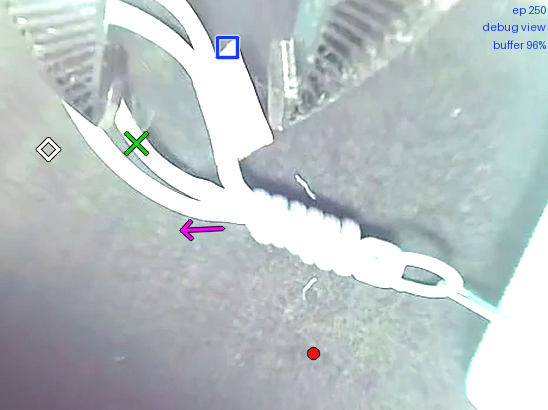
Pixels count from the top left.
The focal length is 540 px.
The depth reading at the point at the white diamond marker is 19.6cm.
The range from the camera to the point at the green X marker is 18.7cm.
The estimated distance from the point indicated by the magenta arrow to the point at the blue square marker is 6.4cm.
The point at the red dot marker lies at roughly 17.8cm from the camera.
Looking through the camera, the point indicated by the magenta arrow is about 18.6cm away.
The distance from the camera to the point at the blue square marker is 18.0cm.
